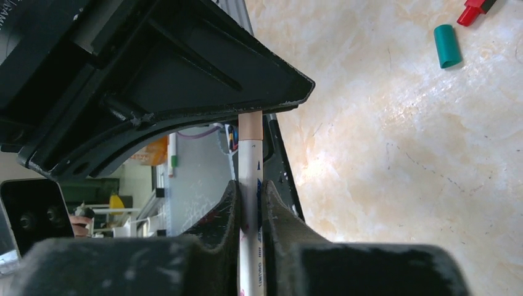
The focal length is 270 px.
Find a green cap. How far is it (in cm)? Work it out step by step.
Position in the image: (449, 53)
Endpoints: (440, 25), (452, 65)
Span in pixels = sqrt((452 - 440)^2 + (65 - 25)^2) = 42 px
True span ≈ 3.2 cm
Distance = focal length * true span / span in pixels = 270 * 3.2 / 42 = 20.6 cm
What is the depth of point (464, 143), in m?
0.186
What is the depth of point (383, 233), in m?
0.229
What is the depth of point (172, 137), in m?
0.719
